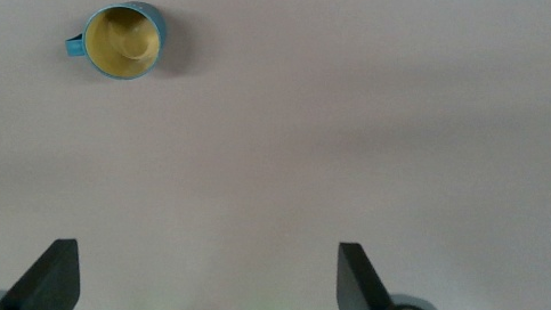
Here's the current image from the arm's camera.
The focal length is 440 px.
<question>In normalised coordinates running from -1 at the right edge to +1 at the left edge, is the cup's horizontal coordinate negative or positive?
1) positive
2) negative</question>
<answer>1</answer>
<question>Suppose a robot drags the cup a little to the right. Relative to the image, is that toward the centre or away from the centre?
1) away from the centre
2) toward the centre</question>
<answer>2</answer>
